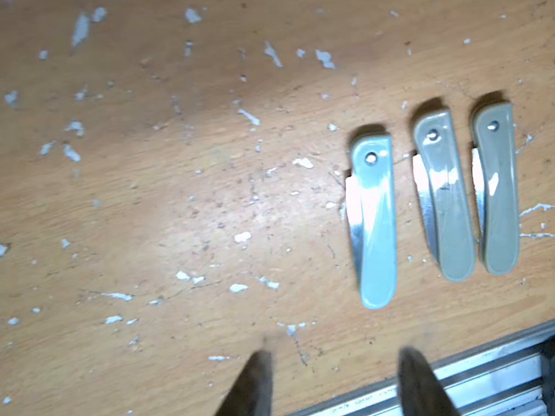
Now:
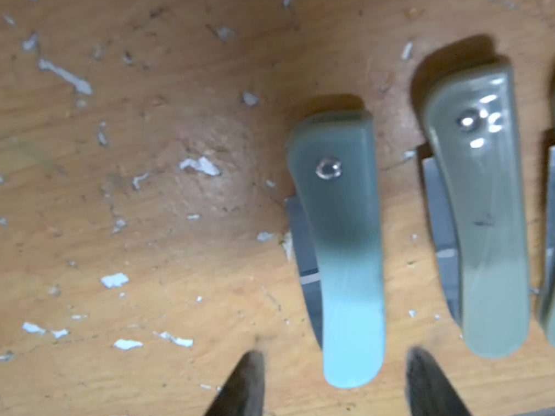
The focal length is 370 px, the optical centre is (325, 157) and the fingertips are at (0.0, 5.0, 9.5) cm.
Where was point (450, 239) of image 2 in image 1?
[429, 200]
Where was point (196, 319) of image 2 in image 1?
[284, 265]
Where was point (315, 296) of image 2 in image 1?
[359, 238]
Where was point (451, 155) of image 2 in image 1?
[427, 152]
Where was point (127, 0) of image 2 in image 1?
[285, 82]
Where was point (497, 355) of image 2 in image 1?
[460, 279]
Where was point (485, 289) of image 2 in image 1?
[449, 231]
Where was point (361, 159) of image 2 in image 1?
[386, 154]
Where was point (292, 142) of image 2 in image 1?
[353, 146]
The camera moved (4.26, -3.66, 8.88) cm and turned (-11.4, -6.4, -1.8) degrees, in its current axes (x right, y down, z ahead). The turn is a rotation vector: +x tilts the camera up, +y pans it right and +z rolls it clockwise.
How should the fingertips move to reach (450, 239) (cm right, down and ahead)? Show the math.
In image 1: (429, 200)
Lens distortion: small
With the camera's turn undone = (429, 200) rotated by (11.4, 6.4, 1.8) degrees = (474, 130)
Parallax in y = 130 - 239 = -109 px
Pixels from centre = 130 - 157 = -27 px
Depth = (focal length * move down - pixels from centre * move ahead) / parallax = (370 * (-3.66) - (-27) * 8.88) / (-109) = (-1354.2 - (-239.76)) / (-109) = -1114.44 / (-109) = 10.2 cm
Right of the camera: about 3.4 cm
Down from the camera: about 2.1 cm
Offset = (right, down, depth) - fingertips = (3.4, 2.1, 10.2) - (0.0, 5.0, 9.5) = (3.4, -2.9, 0.7) cm
If I closed now, would that point be between the fingertips? no
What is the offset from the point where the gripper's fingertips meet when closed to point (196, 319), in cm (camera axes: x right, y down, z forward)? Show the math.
In image 1: (284, 265)
Lens distortion: small
With the camera's turn undone = (284, 265) rotated by (11.4, 6.4, 1.8) degrees = (324, 187)
Parallax in y = 187 - 319 = -132 px
Pixels from centre = 187 - 157 = 30 px
Depth = (focal length * move down - pixels from centre * move ahead) / parallax = (370 * (-3.66) - 30 * 8.88) / (-132) = (-1354.2 - 266.4) / (-132) = -1620.6 / (-132) = 12.3 cm
Right of the camera: about -4.3 cm
Down from the camera: about 5.0 cm
Offset = (right, down, depth) - fingertips = (-4.3, 5.0, 12.3) - (0.0, 5.0, 9.5) = (-4.3, 0.0, 2.8) cm
If I closed now, would that point be between the fingertips? no
